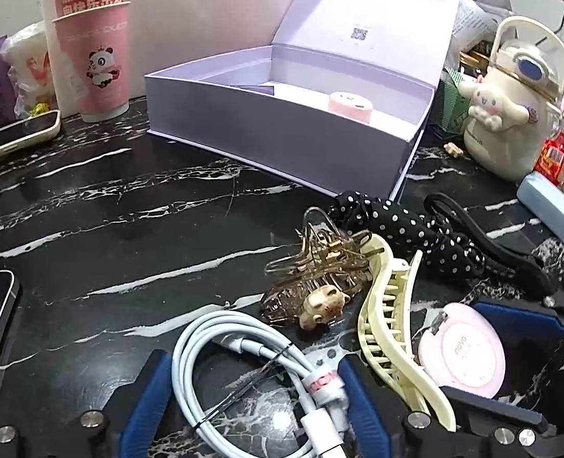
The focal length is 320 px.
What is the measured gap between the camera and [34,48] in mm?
259

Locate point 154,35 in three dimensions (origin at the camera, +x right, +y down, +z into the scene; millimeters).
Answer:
(-146, -247, 313)

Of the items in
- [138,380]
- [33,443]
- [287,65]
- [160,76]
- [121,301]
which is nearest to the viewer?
[33,443]

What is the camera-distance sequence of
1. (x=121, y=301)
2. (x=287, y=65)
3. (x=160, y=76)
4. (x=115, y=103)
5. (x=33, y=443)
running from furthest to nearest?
(x=287, y=65), (x=115, y=103), (x=160, y=76), (x=121, y=301), (x=33, y=443)

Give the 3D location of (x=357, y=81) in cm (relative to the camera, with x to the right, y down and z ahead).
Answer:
(9.8, -18.9, 36.2)

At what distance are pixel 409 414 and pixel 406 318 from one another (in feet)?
0.189

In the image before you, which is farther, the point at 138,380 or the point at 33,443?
the point at 138,380

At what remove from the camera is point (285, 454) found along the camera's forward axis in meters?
0.094

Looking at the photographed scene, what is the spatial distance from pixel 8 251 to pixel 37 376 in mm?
102

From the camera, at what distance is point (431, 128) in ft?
1.206

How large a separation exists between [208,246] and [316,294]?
7.2 centimetres

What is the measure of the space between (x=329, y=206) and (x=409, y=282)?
0.085 metres

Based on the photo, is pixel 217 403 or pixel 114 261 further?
pixel 114 261

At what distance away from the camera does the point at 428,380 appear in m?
0.101

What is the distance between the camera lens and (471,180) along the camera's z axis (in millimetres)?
280

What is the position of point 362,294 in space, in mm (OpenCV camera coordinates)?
(41, 32, 155)

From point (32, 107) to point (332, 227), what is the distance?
426mm

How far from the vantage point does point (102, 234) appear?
0.168 m

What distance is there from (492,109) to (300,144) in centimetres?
22.1

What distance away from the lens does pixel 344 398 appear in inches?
3.93

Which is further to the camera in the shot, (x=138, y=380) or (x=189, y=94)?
(x=189, y=94)

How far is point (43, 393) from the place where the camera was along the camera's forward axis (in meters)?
0.093

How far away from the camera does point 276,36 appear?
38.4cm
